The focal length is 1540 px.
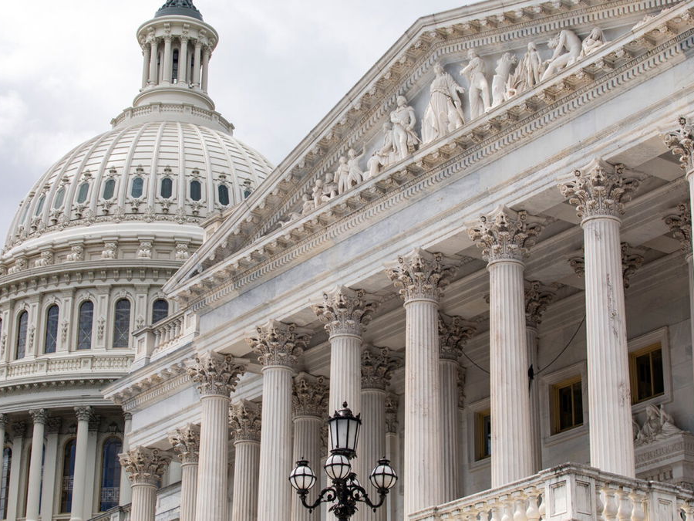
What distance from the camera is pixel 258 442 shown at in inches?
1839

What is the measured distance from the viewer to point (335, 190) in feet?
138

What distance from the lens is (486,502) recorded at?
26618 millimetres

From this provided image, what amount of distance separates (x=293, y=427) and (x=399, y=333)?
4721 millimetres

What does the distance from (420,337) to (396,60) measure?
7.59 m

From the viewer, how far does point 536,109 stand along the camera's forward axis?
35.3 metres

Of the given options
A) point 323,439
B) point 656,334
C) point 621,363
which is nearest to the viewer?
point 621,363

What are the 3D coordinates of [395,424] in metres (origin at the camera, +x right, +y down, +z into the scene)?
(1.45, 4.93, 46.10)

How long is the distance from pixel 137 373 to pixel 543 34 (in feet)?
73.3

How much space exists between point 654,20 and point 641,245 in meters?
8.18

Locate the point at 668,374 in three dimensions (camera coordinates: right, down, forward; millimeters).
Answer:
(8055, 2862, 38529)

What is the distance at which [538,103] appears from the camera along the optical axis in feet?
115

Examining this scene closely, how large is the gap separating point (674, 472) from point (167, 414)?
20090 mm

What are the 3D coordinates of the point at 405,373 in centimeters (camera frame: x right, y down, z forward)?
(151, 291, 3938)

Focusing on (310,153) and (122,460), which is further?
(122,460)

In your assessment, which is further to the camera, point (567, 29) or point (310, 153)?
point (310, 153)

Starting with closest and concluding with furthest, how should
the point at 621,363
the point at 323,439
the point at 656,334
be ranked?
the point at 621,363, the point at 656,334, the point at 323,439

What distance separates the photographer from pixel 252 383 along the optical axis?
47396 millimetres

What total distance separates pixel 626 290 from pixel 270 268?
1002 cm

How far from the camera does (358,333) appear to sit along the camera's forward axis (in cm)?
4050

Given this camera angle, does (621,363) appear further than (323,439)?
No

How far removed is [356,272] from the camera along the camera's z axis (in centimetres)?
4009

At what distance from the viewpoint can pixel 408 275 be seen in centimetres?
3810
